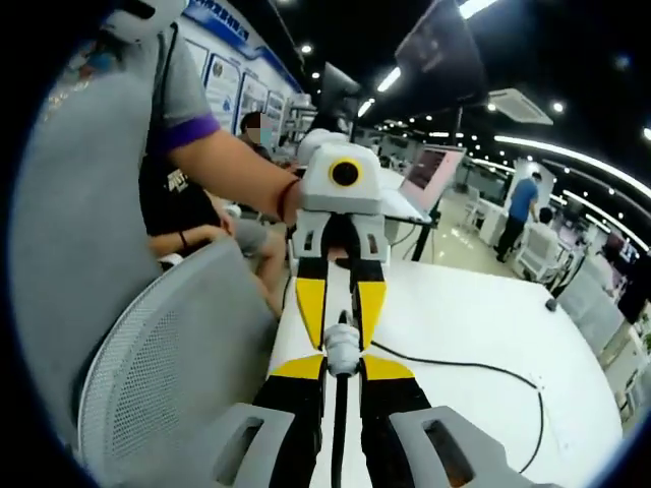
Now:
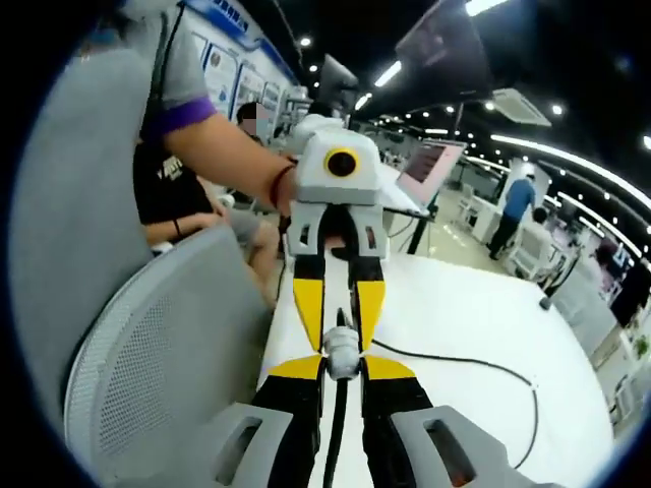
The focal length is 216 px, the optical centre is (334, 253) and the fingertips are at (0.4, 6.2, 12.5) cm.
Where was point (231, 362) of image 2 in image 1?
[239, 368]
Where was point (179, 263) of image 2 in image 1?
[188, 276]
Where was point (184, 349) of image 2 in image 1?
[194, 356]
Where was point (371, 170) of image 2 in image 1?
[373, 180]
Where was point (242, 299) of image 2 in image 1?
[250, 308]
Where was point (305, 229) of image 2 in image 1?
[309, 236]
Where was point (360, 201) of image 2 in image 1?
[362, 211]
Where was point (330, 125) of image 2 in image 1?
[333, 139]
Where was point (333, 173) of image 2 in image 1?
[337, 182]
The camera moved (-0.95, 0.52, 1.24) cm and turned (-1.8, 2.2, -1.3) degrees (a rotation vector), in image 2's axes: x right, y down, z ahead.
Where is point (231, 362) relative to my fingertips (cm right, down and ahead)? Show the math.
In image 1: (239, 368)
Lens distortion: too large to triangulate
Depth ≈ 24.3 cm
Right of the camera ≈ -14.1 cm
Down from the camera ≈ 14.8 cm
From the fingertips = (right, down, depth) − fingertips = (-14.1, 14.8, 24.3) − (0.4, 6.2, 12.5) = (-14.5, 8.6, 11.8) cm
If I closed now, would that point be between the fingertips? no
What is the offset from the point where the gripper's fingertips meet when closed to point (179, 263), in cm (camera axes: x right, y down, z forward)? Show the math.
In image 1: (188, 276)
Lens distortion: too large to triangulate
Depth ≈ 19.9 cm
Right of the camera ≈ -17.6 cm
Down from the camera ≈ 1.1 cm
From the fingertips = (right, down, depth) − fingertips = (-17.6, 1.1, 19.9) − (0.4, 6.2, 12.5) = (-18.0, -5.1, 7.4) cm
If I closed now, would that point be between the fingertips? no
